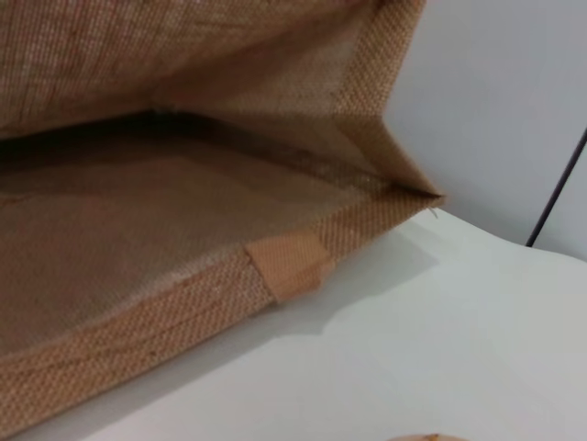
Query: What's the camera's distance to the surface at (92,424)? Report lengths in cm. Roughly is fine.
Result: 19 cm
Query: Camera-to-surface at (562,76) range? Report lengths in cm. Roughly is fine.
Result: 34 cm
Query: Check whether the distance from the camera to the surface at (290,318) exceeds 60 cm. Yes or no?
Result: no
